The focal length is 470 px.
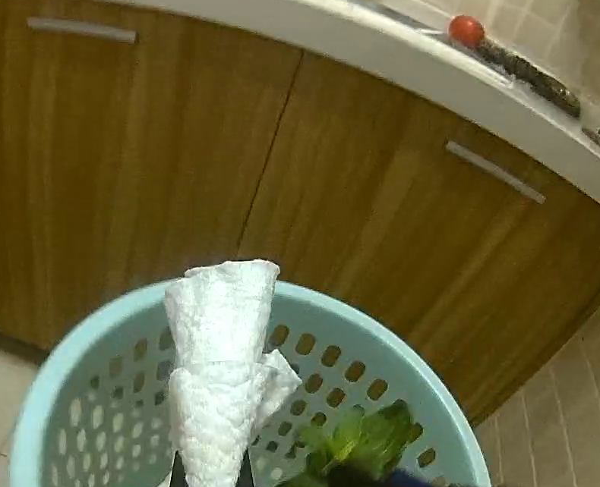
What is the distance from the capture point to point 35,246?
0.655 metres

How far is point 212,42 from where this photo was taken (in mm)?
467

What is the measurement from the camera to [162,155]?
552mm

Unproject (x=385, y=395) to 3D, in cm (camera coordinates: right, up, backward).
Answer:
(6.2, -10.4, -31.3)

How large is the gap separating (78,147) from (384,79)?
0.381m

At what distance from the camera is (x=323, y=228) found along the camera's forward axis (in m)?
0.587

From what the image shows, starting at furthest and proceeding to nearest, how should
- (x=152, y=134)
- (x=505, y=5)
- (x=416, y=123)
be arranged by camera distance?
1. (x=505, y=5)
2. (x=152, y=134)
3. (x=416, y=123)

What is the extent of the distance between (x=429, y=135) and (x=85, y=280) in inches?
21.40

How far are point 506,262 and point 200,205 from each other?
0.402 metres

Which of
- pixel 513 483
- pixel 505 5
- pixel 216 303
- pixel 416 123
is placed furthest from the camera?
pixel 505 5

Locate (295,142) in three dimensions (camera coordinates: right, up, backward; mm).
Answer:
(-3, 115, -528)

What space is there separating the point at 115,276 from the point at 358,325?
1.582ft

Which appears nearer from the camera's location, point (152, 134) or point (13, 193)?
point (152, 134)

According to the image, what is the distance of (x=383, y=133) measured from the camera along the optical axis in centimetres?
50.7

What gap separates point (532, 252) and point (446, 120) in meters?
0.208

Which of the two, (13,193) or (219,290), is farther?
(13,193)

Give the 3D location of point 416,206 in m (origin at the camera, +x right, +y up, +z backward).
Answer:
(0.140, 0.048, -0.552)

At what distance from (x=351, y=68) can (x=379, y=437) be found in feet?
1.283

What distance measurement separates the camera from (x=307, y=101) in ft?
1.632

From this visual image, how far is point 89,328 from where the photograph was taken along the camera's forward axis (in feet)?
0.749

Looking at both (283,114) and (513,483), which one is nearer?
(283,114)

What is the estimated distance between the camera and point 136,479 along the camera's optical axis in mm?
341

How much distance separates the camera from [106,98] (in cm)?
51.3
